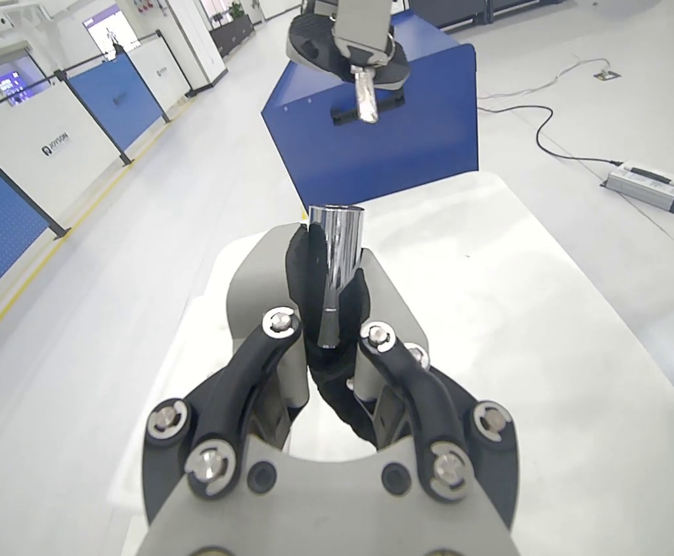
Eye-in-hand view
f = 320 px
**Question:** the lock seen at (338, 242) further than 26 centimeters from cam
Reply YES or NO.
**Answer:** NO.

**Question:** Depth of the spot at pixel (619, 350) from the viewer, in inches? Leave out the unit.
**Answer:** 12.7

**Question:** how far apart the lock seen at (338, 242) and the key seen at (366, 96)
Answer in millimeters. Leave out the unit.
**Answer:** 69

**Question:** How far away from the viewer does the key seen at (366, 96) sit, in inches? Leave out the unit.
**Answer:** 5.0

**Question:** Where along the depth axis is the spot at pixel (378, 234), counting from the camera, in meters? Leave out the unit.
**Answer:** 0.569

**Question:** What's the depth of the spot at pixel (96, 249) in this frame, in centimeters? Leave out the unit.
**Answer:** 237.6

